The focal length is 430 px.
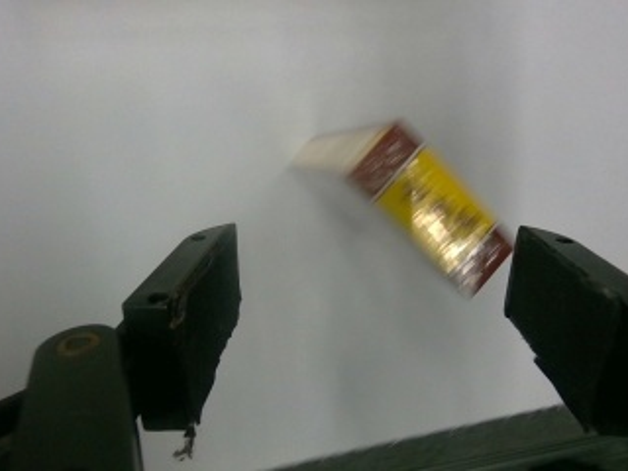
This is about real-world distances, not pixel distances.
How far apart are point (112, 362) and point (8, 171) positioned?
0.669 ft

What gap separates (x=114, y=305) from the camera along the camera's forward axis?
0.238 m

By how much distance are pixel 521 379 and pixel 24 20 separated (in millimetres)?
360

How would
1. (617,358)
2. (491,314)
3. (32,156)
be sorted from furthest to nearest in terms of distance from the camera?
(491,314) > (32,156) > (617,358)

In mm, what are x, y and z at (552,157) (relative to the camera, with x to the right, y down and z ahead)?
(152, -49, 265)

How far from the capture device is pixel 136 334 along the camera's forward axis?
0.068 metres

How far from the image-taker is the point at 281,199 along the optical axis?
242 mm

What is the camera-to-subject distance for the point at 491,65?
24.7 centimetres

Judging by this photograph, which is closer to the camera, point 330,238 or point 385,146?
point 385,146

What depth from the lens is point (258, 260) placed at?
24.7cm

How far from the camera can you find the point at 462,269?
0.432 feet

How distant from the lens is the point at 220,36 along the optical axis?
22.0 cm

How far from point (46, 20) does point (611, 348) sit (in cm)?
25.4

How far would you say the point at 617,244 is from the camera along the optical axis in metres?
0.286

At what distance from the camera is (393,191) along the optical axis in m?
0.124

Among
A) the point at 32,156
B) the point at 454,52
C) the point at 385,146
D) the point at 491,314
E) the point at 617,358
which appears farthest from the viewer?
the point at 491,314

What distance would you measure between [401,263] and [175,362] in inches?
8.15

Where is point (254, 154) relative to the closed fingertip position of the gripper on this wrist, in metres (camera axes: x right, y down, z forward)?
(-0.046, -0.051, 0.122)

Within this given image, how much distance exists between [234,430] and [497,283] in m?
0.193

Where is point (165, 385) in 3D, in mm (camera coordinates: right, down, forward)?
(-24, 25, 71)

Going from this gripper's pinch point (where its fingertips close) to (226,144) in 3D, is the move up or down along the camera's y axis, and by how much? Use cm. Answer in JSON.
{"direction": "up", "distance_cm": 5.5}

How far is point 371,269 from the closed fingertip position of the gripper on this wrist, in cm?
15.0

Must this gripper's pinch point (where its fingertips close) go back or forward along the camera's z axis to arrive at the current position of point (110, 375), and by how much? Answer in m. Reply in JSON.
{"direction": "back", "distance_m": 0.053}

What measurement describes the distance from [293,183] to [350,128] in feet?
0.147

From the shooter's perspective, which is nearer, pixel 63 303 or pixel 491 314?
pixel 63 303

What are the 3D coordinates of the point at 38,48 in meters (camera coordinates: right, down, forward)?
(-0.132, -0.090, 0.208)

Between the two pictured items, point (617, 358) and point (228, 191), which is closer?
point (617, 358)
